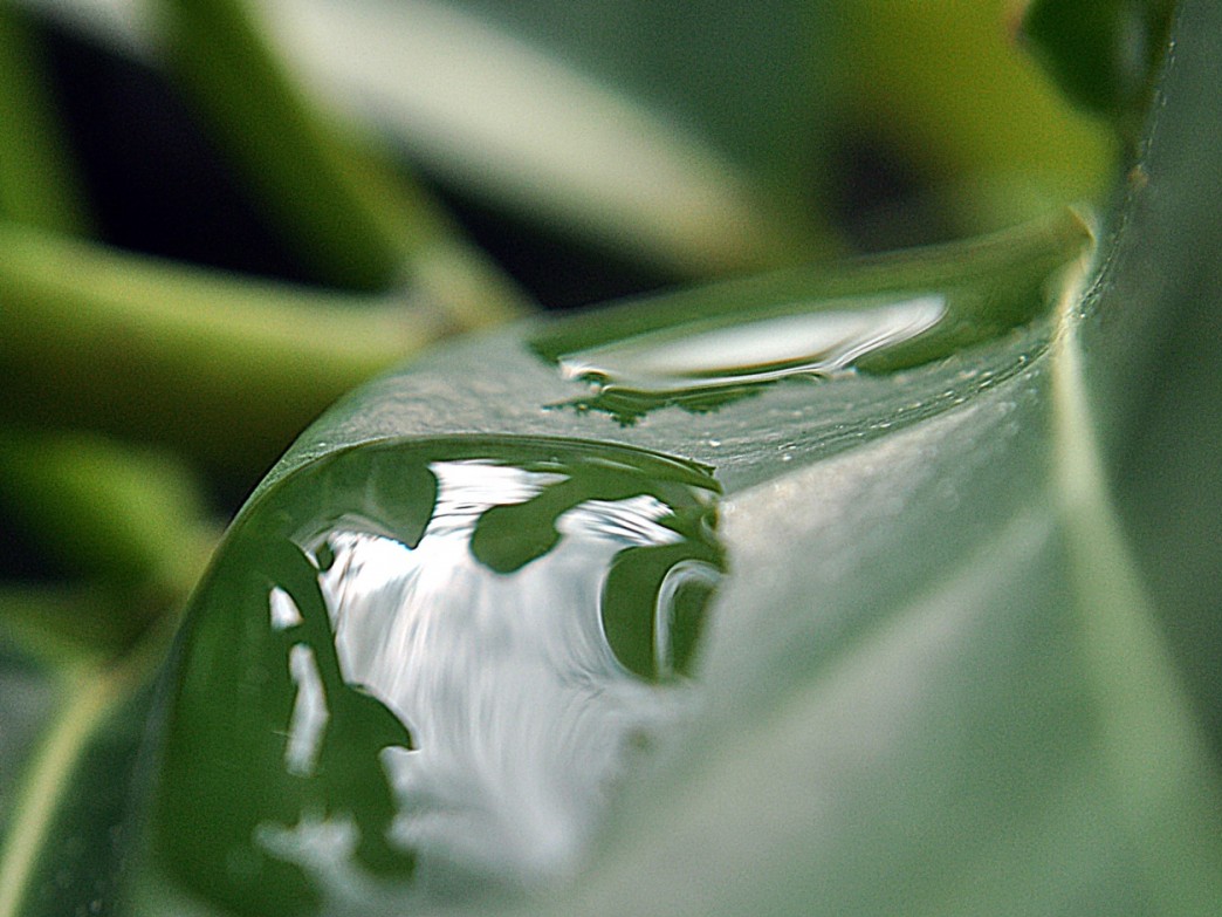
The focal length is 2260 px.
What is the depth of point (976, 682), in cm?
4.3
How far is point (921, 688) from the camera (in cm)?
4.4
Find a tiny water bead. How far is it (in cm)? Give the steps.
Location: (428, 671)
Endpoints: (162, 850), (714, 481)
Span in pixels = √((714 - 162)² + (850 - 481)²) = 664 px
True span ≈ 1.2 cm
Depth = focal length × true span / span in pixels = 2260 × 1.2 / 664 = 4.1 cm
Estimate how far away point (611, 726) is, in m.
0.040
